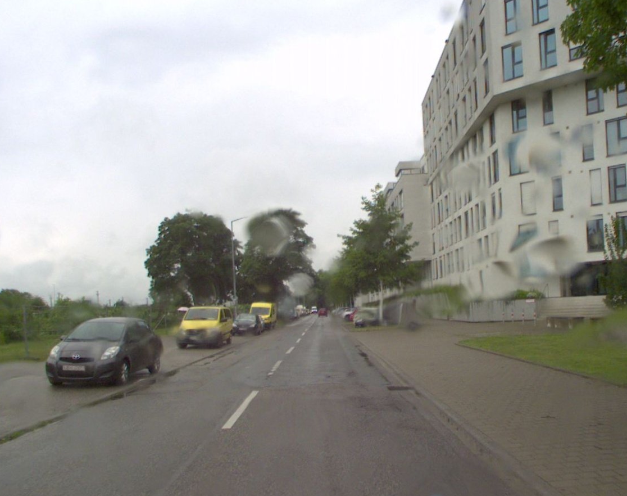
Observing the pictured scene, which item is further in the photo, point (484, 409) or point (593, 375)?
point (593, 375)

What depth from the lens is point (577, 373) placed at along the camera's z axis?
383 inches

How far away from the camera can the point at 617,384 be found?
838 cm

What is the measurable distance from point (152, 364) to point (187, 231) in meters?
59.8

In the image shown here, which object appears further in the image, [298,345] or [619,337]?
[298,345]

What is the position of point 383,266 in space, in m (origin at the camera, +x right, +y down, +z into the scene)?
(4.76, 1.31, 36.99)

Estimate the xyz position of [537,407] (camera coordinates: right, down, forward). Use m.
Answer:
(3.05, 2.14, 7.19)

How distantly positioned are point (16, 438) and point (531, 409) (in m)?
6.73

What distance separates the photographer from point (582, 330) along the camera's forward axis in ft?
65.9

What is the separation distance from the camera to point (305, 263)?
63679 millimetres

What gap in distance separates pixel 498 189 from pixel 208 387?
34.4 metres

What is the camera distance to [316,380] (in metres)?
10.6

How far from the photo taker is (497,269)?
41088mm

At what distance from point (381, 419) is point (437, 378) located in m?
3.93

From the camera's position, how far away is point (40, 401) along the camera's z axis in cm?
961

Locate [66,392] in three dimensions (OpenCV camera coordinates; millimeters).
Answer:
(-5185, 2998, 11225)

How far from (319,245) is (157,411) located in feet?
192

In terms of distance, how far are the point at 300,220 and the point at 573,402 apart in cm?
5843

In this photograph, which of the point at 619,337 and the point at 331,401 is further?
the point at 619,337

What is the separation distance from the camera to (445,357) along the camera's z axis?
556 inches

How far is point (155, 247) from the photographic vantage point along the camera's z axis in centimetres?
7432

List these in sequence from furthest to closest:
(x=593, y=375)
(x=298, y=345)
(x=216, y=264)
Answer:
(x=216, y=264), (x=298, y=345), (x=593, y=375)

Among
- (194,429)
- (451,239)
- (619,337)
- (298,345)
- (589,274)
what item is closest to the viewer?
(194,429)
